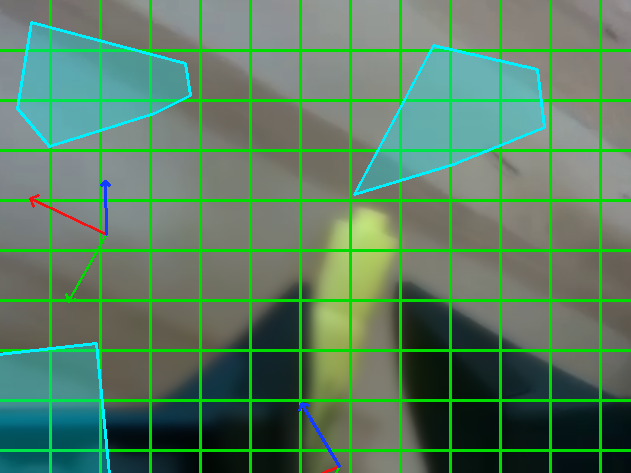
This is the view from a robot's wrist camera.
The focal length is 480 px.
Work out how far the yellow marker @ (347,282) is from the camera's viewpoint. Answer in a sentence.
The yellow marker @ (347,282) sits about 5.4 inches away.
